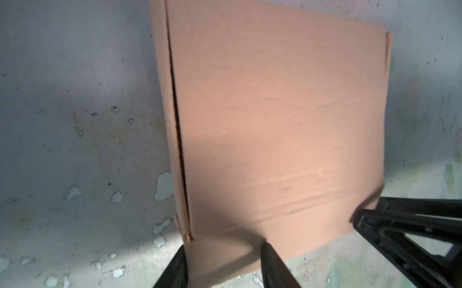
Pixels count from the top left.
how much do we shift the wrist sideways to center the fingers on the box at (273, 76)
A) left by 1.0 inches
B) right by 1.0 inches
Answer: B
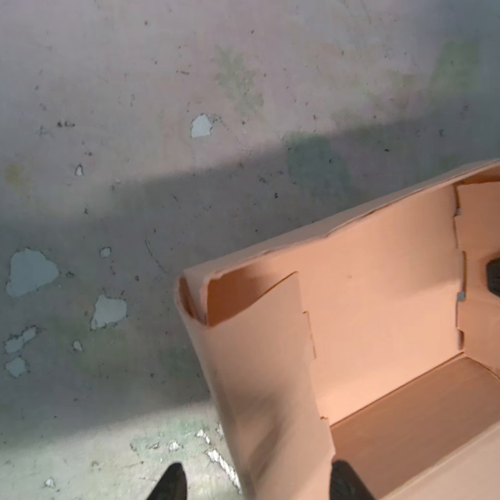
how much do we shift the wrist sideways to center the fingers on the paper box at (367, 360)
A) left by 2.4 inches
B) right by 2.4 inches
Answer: B
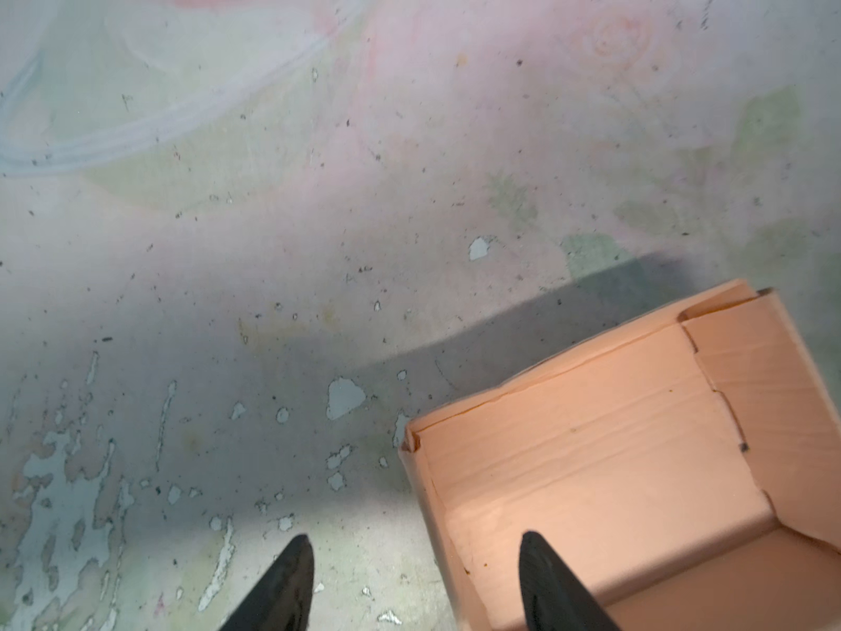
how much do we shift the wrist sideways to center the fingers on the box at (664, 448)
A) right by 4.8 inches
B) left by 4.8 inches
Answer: A
